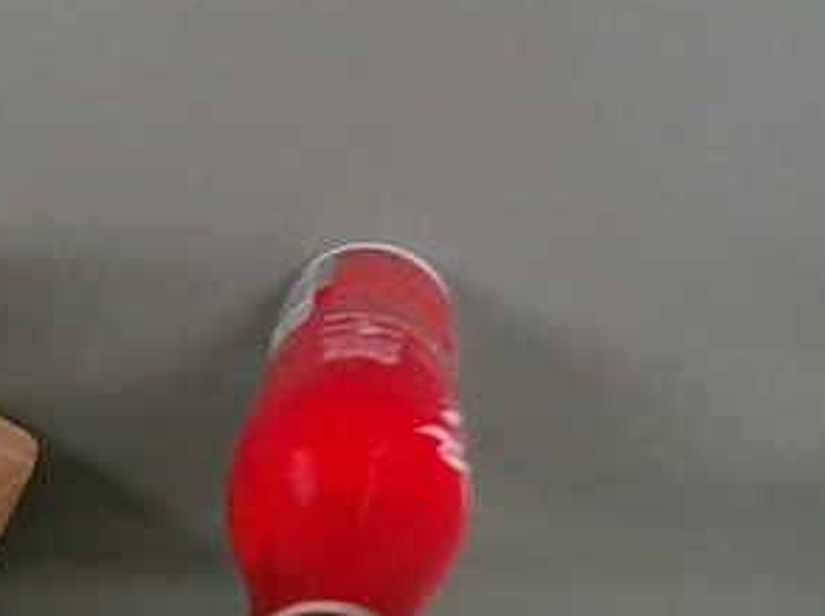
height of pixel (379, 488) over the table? about 12.5 cm
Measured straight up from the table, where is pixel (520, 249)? about 0.0 cm
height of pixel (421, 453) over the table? about 11.5 cm
